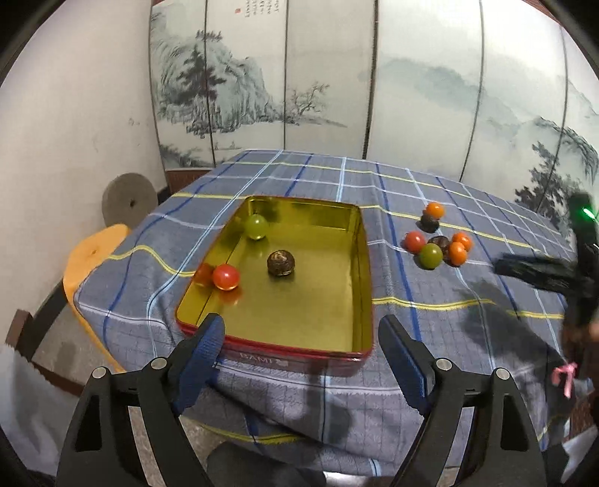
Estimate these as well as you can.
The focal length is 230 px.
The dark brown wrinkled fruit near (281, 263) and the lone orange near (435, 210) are 33.5 centimetres apart.
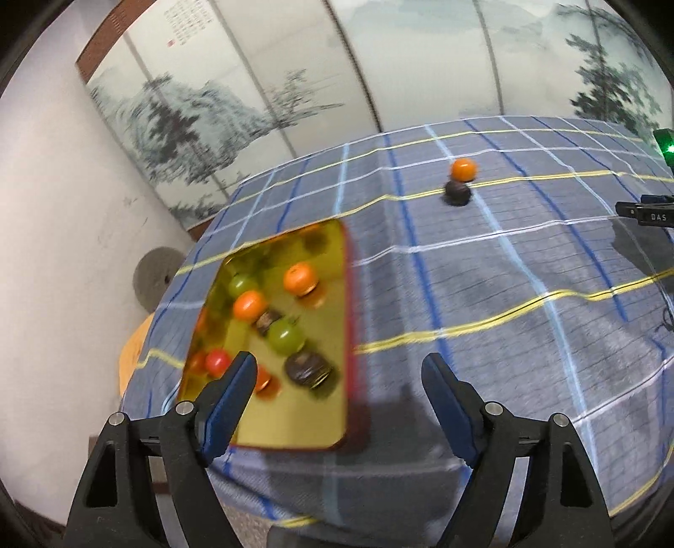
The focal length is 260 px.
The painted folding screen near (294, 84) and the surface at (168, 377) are 108.8 centimetres apart.
